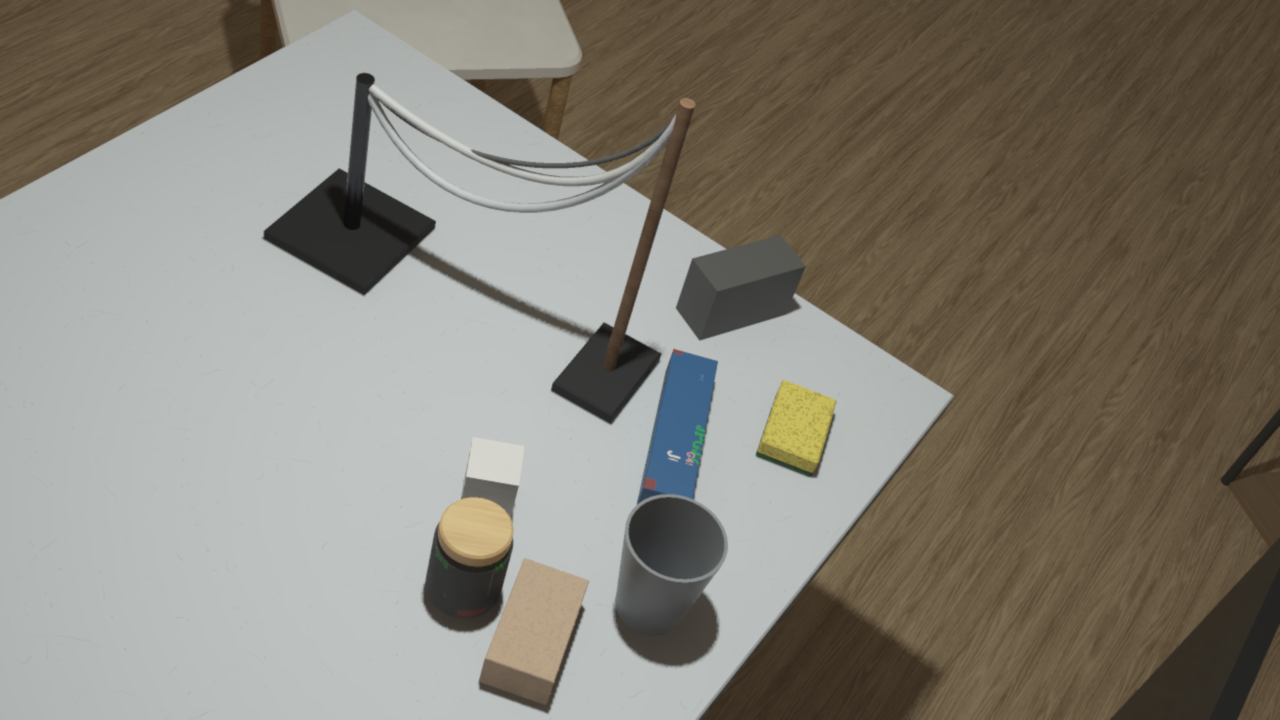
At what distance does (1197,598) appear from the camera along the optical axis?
2.356 metres

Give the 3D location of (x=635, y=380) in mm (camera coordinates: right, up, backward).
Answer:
(-4, -21, -1456)

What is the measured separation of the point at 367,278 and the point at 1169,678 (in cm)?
92.0

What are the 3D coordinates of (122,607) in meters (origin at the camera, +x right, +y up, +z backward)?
(-0.423, -0.202, -1.190)

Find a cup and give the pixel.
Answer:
(672,552)

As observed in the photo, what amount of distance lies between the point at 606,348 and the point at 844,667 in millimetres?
860

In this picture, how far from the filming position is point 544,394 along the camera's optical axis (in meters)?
1.438

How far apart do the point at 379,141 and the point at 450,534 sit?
0.604 m

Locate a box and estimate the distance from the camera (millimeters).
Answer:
(679,427), 1398 millimeters

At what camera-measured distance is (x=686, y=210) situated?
8.926ft

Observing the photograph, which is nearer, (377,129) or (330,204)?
(330,204)

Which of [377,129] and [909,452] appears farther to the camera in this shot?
[377,129]

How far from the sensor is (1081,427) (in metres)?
2.561

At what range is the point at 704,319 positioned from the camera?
1514mm

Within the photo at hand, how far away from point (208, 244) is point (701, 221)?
4.458ft

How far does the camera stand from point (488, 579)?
120.8cm

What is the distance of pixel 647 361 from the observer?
4.846ft

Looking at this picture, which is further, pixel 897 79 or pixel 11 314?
pixel 897 79

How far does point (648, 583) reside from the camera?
1.209 meters
